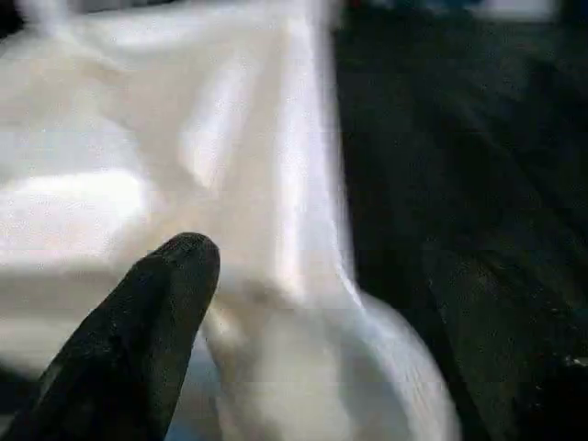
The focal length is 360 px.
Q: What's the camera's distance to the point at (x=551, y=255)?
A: Roughly 19.0cm from the viewpoint.
